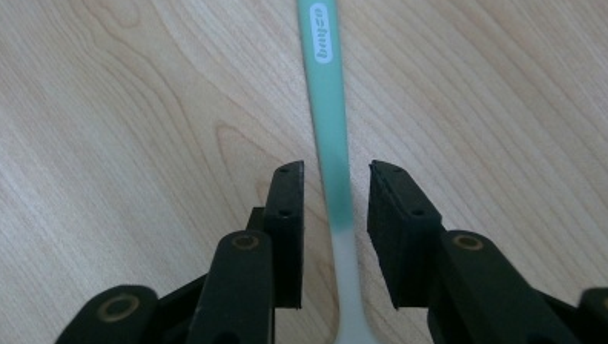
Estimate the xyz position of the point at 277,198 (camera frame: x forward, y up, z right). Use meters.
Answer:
(0.081, -0.006, -0.006)

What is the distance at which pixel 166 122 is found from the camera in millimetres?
133

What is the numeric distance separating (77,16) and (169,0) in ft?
0.121

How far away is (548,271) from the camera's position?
0.136 meters

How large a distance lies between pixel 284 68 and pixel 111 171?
0.263 feet

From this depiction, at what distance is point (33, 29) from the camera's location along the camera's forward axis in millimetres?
132

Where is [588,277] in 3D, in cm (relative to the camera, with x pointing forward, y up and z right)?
(13.6, -4.4, 11.8)

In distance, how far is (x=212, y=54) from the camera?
0.135 m

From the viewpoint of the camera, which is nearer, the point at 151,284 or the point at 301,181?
the point at 301,181

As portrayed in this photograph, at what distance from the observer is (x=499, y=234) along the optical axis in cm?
13.6

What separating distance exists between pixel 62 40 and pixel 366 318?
0.540 ft

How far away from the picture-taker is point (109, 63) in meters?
0.133

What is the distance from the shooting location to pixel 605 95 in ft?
0.454

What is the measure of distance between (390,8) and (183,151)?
0.340 ft

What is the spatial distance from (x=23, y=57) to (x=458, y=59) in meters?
0.175

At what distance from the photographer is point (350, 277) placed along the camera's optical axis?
13.2 centimetres

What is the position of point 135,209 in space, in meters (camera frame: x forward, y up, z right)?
(0.132, -0.015, -0.066)

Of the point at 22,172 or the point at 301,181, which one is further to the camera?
the point at 22,172

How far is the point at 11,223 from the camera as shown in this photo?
0.428 feet

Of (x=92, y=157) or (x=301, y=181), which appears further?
(x=92, y=157)

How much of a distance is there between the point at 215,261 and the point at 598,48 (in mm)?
176
